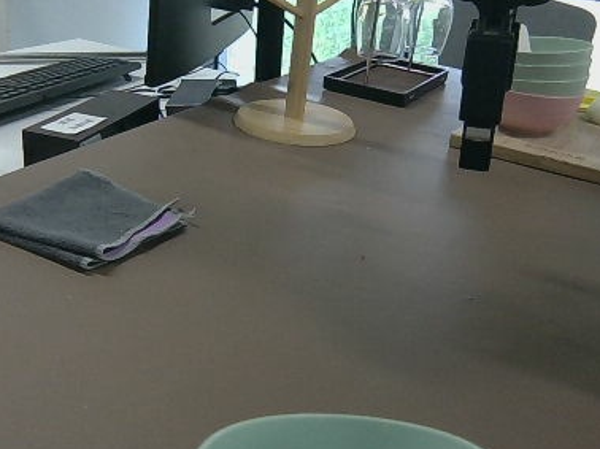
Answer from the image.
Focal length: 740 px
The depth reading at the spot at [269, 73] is 1138mm.
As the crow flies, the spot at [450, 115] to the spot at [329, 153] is 269mm.
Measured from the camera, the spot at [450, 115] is 1026mm away.
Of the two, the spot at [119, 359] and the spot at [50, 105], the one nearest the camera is the spot at [119, 359].
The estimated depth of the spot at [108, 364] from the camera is 448mm.
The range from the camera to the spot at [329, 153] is 834mm.
